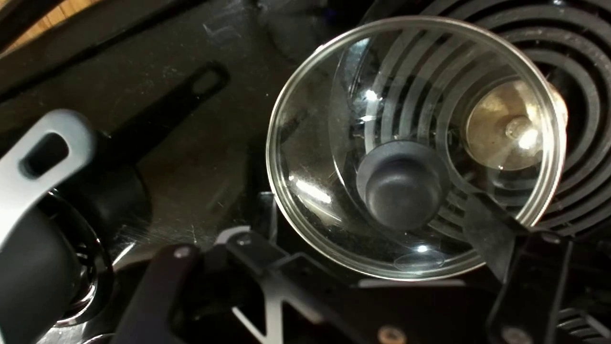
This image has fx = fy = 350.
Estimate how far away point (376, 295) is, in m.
0.089
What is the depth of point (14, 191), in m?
0.184
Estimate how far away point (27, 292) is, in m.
0.265
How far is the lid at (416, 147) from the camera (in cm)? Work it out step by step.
Actual span ≈ 19.4 cm
Edges: (268, 137), (563, 158)
Span in pixels = √((563 - 268)² + (158 - 137)²) = 296 px
Depth = focal length · actual span / span in pixels = 350 · 19.4 / 296 = 22.9 cm
